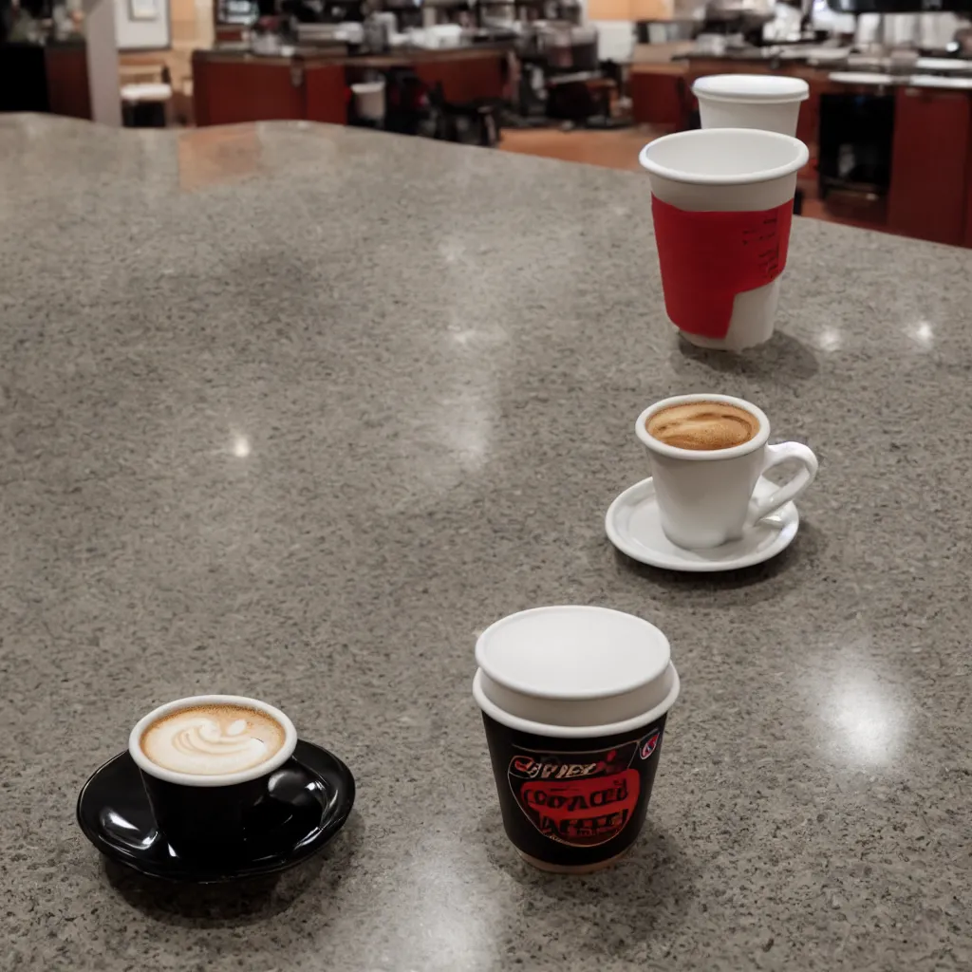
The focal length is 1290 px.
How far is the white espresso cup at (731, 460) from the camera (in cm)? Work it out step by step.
Edge pixels: (650, 469), (818, 469)
Actual size ≈ 13.4 cm
Size in pixels = 818 - 650 = 168 px
Distance = focal length * actual size / size in pixels = 1290 * 13.4 / 168 = 102.9 cm
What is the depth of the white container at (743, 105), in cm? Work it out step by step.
Edge pixels: (691, 87), (808, 97)
Actual size ≈ 13.0 cm
Size in pixels = sqrt((808 - 691)^2 + (97 - 87)^2) = 117 px
Distance = focal length * actual size / size in pixels = 1290 * 13.0 / 117 = 143.3 cm
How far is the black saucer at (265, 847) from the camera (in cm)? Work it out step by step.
Edge pixels: (75, 817), (354, 802)
Actual size ≈ 15.7 cm
Size in pixels = sqrt((354 - 75)^2 + (817 - 802)^2) = 279 px
Distance = focal length * actual size / size in pixels = 1290 * 15.7 / 279 = 72.6 cm
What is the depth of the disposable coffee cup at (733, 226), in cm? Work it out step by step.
Edge pixels: (723, 129), (723, 350)
Actual size ≈ 23.0 cm
Size in pixels = 350 - 129 = 221 px
Distance = focal length * actual size / size in pixels = 1290 * 23.0 / 221 = 134.3 cm
